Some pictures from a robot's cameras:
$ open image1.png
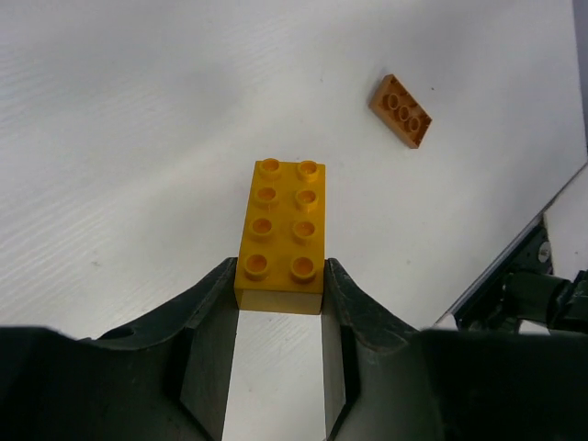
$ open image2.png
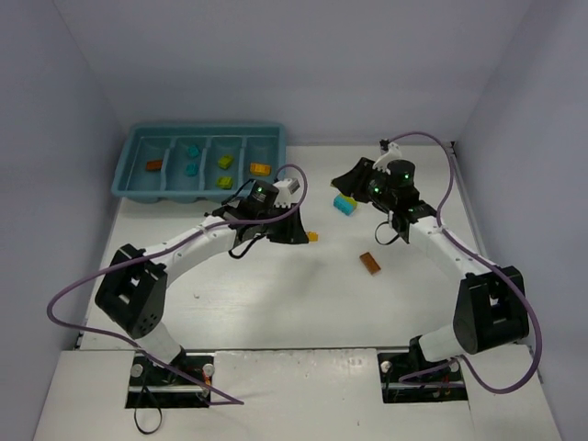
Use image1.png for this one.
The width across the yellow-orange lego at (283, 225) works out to 3.1 centimetres.
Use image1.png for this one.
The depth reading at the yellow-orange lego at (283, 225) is 14.1 centimetres.
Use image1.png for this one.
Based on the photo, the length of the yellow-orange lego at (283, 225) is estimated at 6.4 centimetres.
